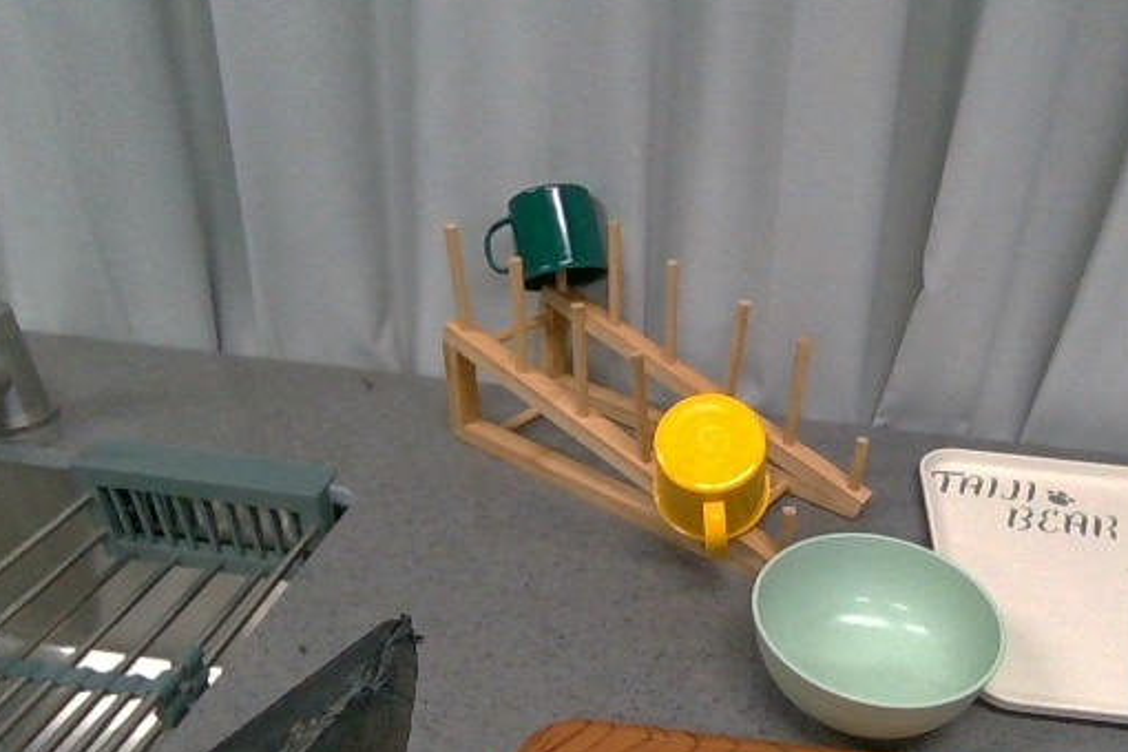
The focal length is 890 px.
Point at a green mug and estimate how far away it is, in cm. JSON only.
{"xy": [554, 220], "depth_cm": 69.1}
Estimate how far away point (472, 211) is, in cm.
72.8
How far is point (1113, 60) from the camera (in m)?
0.613
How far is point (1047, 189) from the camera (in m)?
0.657
